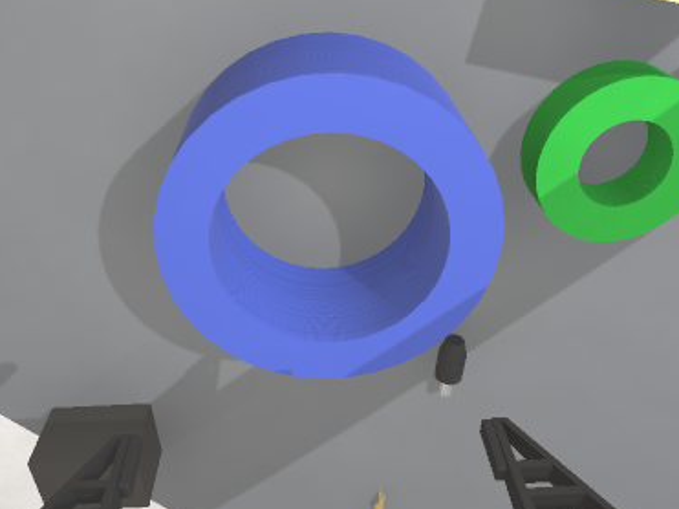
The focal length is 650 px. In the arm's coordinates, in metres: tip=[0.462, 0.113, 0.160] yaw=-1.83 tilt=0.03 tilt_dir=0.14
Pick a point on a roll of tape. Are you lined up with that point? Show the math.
Roll of tape: at (361, 295)
Going straight down, the gripper lands at: (306, 195)
Gap right in the picture: about 0.019 m
Gap up in the picture: about -0.030 m
Picture right, in the arm's axes = (cos(yaw), sin(yaw)) = (cos(-1.83), sin(-1.83)) = (-0.256, -0.967)
Picture up, in the arm's axes = (-sin(yaw), cos(yaw)) = (0.967, -0.256)
Move = gap right * picture right + gap up * picture up = 0.019 * (-0.256, -0.967) + (-0.030) * (0.967, -0.256) = (-0.034, -0.011) m
New position = tip + move = (0.462, 0.113) + (-0.034, -0.011) = (0.428, 0.102) m
Length of the move = sqrt((-0.034)^2 + (-0.011)^2) = 0.036 m
Lined up (within 0.02 m)? 0.036 >= 0.02, so no
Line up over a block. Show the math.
Block: at (85, 438)
Going straight down, the gripper lands at: (306, 195)
Gap right in the picture: about -0.102 m
Gap up in the picture: about -0.105 m
Picture right, in the arm's axes = (cos(yaw), sin(yaw)) = (cos(-1.83), sin(-1.83)) = (-0.256, -0.967)
Picture up, in the arm's axes = (-sin(yaw), cos(yaw)) = (0.967, -0.256)
Move = gap right * picture right + gap up * picture up = -0.102 * (-0.256, -0.967) + (-0.105) * (0.967, -0.256) = (-0.075, 0.126) m
New position = tip + move = (0.462, 0.113) + (-0.075, 0.126) = (0.387, 0.239) m
Length of the move = sqrt((-0.075)^2 + 0.126^2) = 0.147 m
Already lined up (within 0.02 m)? 0.147 >= 0.02, so no
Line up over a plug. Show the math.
Plug: at (451, 363)
Going straight down, the gripper lands at: (306, 195)
Gap right in the picture: about 0.059 m
Gap up in the picture: about -0.075 m
Picture right, in the arm's axes = (cos(yaw), sin(yaw)) = (cos(-1.83), sin(-1.83)) = (-0.256, -0.967)
Picture up, in the arm's axes = (-sin(yaw), cos(yaw)) = (0.967, -0.256)
Move = gap right * picture right + gap up * picture up = 0.059 * (-0.256, -0.967) + (-0.075) * (0.967, -0.256) = (-0.088, -0.038) m
New position = tip + move = (0.462, 0.113) + (-0.088, -0.038) = (0.374, 0.075) m
Length of the move = sqrt((-0.088)^2 + (-0.038)^2) = 0.096 m
Already lined up (within 0.02 m)? 0.096 >= 0.02, so no
